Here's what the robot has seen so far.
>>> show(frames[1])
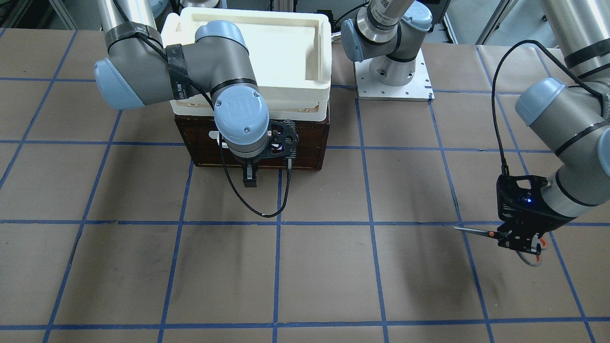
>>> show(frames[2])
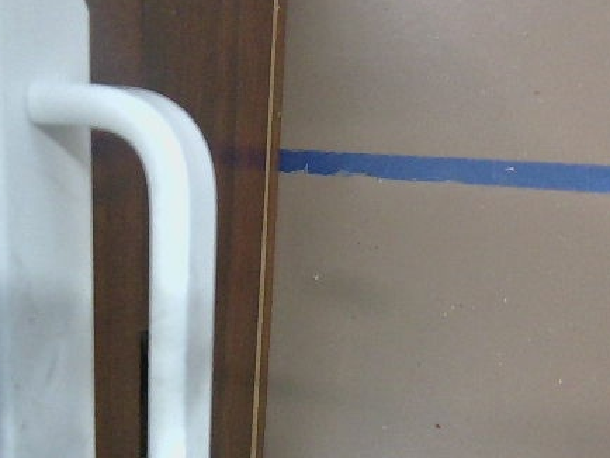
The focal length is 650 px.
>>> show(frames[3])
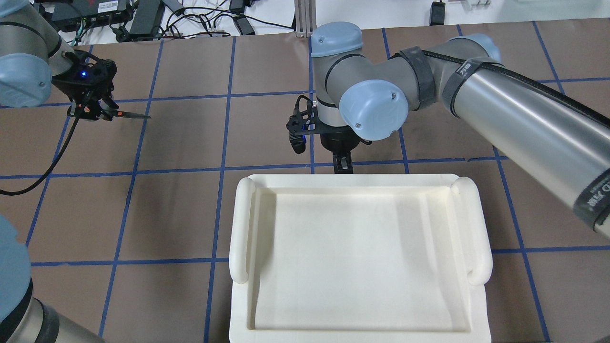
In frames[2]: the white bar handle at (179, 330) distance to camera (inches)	4.4
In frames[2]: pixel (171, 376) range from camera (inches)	4.4
